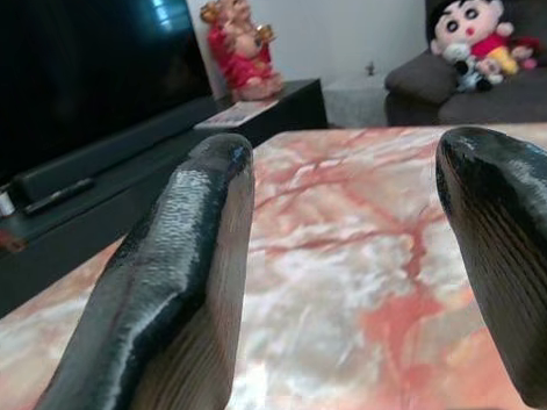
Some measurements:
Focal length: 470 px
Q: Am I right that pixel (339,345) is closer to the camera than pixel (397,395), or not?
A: No
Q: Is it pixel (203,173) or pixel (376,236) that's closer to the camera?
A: Pixel (203,173), I think.
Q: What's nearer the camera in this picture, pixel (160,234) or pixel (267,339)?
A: It's pixel (160,234).
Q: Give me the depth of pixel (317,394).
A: Roughly 290 mm from the viewpoint.
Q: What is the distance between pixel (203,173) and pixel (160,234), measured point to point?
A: It's about 13 mm.
